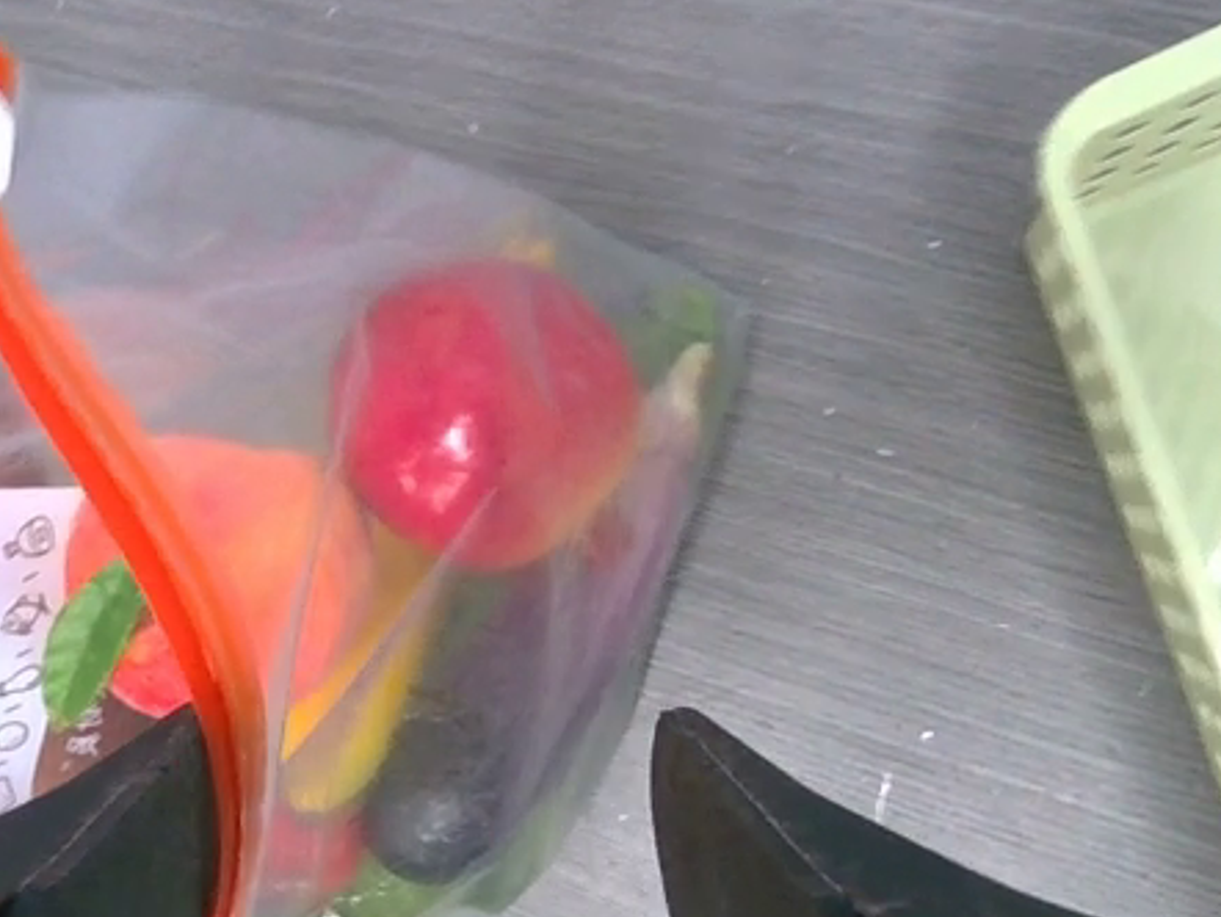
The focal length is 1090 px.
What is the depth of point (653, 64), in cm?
34.9
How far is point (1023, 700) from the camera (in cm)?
33.5
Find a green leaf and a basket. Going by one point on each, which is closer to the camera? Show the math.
Green leaf: at (95, 625), depth: about 24.4 cm
Basket: at (1189, 244), depth: about 30.7 cm
Compare the depths: 24.4 < 30.7
Closer to the camera: green leaf
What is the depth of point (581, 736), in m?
0.365
